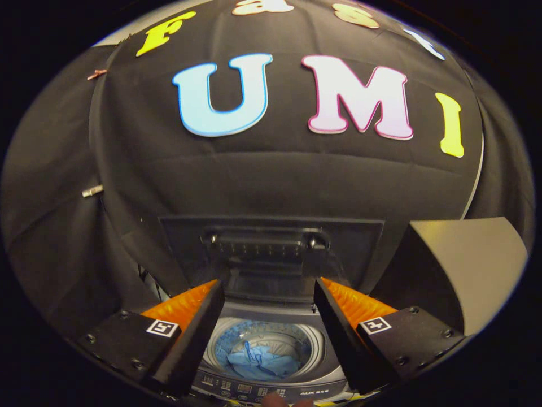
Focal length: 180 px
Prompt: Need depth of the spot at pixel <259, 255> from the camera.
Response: 10.8 in

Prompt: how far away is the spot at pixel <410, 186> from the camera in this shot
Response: 20.4 in

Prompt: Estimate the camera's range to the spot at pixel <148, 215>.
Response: 25.7 in

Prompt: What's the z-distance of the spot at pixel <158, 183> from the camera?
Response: 22.9 in

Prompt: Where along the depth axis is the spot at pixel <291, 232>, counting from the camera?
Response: 10.3 in

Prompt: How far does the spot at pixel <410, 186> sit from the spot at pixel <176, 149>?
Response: 31.8 in

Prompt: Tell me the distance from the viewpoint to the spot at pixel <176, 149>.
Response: 20.6 in

